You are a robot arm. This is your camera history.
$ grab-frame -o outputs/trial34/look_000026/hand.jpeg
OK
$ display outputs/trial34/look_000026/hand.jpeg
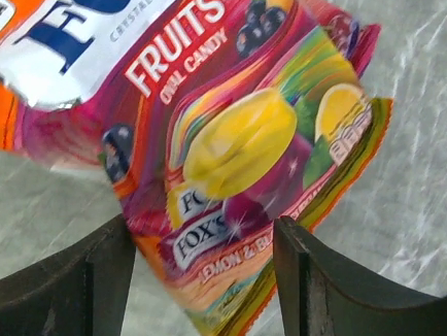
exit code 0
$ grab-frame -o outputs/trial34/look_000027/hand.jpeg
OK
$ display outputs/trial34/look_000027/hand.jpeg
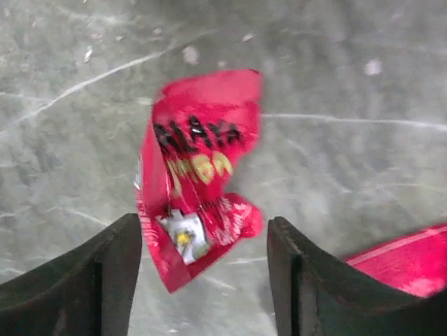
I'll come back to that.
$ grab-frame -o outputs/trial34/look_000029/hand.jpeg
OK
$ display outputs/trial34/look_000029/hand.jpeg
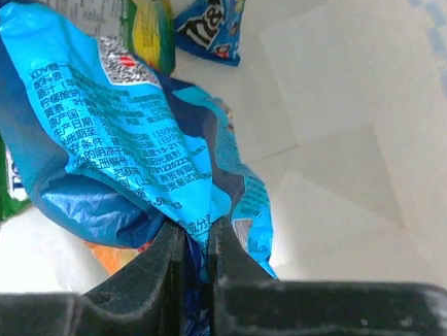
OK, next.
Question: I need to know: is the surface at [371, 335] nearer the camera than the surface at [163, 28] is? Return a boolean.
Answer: True

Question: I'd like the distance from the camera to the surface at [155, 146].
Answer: 13.1 centimetres

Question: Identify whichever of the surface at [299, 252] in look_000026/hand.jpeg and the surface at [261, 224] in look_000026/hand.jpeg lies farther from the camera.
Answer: The surface at [261, 224] in look_000026/hand.jpeg

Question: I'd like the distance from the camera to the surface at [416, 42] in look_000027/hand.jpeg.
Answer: 21.3 centimetres

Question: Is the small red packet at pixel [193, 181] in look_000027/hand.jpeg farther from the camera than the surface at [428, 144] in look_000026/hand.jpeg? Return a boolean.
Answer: False

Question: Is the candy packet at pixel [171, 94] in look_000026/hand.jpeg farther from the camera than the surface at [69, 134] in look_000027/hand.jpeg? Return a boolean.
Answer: False

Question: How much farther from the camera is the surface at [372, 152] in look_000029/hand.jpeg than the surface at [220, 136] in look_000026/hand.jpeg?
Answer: 17.3 centimetres

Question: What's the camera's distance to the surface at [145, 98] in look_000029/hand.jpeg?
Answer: 13.7 centimetres

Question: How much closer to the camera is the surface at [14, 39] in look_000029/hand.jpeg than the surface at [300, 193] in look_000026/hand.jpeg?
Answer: 3.8 centimetres

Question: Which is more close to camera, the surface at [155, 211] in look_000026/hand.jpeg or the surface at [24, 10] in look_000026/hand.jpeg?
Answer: The surface at [24, 10] in look_000026/hand.jpeg

